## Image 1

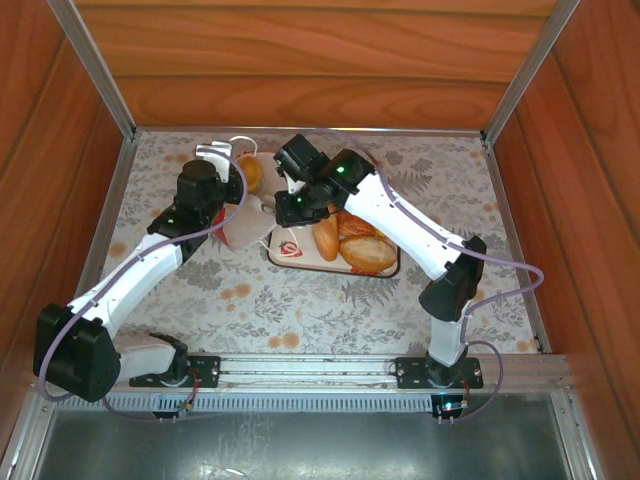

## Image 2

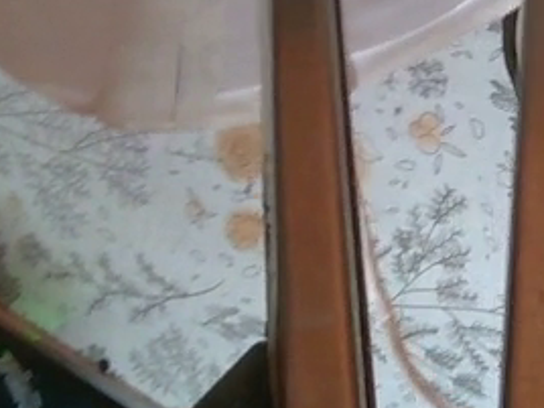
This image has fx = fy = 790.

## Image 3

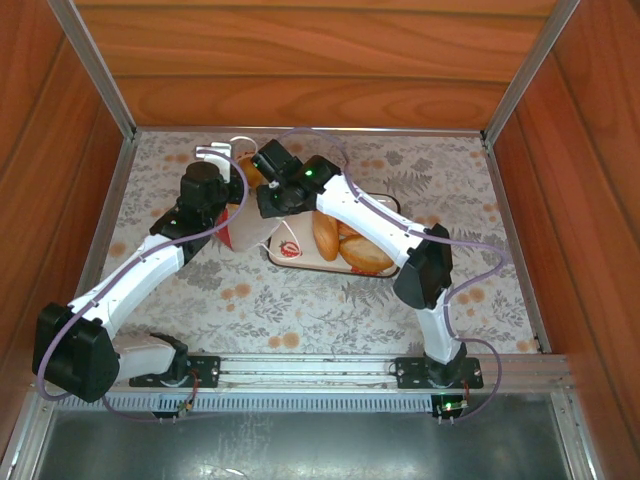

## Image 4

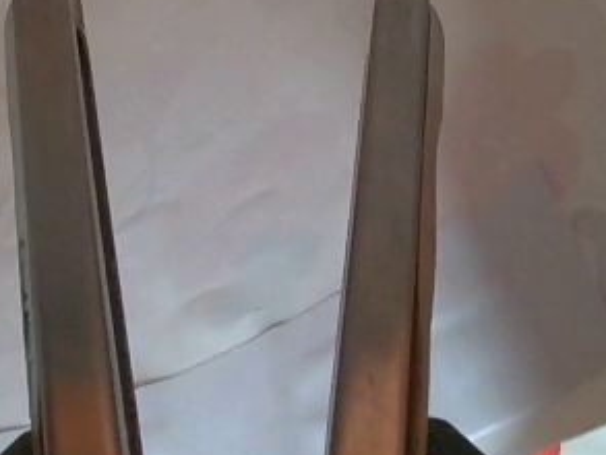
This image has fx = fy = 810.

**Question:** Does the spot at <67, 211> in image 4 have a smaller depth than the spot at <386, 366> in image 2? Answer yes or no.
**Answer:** yes

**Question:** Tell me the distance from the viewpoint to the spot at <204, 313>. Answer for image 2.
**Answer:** 412 millimeters

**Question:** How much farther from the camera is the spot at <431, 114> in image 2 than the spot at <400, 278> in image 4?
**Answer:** 242 millimeters

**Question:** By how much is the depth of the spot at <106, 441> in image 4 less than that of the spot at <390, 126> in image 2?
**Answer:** 262 millimeters

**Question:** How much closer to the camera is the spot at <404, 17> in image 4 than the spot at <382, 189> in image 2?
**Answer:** 246 millimeters

